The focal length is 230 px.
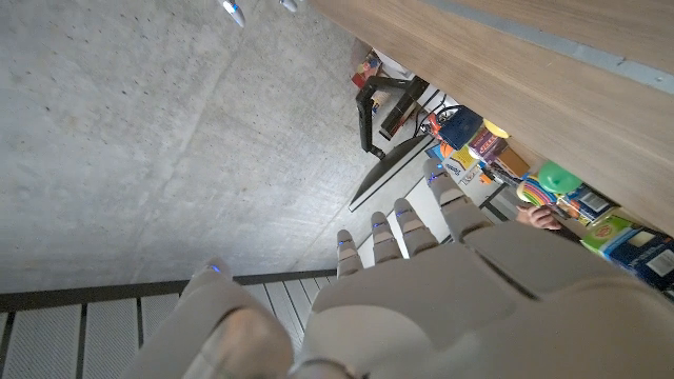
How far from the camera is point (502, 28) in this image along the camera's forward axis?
0.245 m

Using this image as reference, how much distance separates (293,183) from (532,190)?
3.576 ft

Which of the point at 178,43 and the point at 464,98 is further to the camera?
the point at 178,43

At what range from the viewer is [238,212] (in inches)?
51.26

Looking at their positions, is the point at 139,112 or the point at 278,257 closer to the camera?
the point at 139,112

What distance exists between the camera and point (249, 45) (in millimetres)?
831

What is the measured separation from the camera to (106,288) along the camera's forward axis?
1.169 meters

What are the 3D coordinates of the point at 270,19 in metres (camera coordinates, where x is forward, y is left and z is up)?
(0.815, 0.237, 0.583)

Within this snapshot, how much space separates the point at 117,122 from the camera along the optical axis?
2.536ft

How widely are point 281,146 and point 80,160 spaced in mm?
709

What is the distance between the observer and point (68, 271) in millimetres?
1016

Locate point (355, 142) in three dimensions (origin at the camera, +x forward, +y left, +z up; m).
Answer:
(1.420, -0.105, 0.327)

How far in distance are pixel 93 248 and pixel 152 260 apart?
241mm

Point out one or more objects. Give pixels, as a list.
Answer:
- cluttered desk (548, 195)

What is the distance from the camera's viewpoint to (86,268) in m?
1.053

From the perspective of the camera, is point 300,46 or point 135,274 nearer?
point 300,46

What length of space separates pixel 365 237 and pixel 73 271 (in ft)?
6.538

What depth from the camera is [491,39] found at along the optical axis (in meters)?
0.271
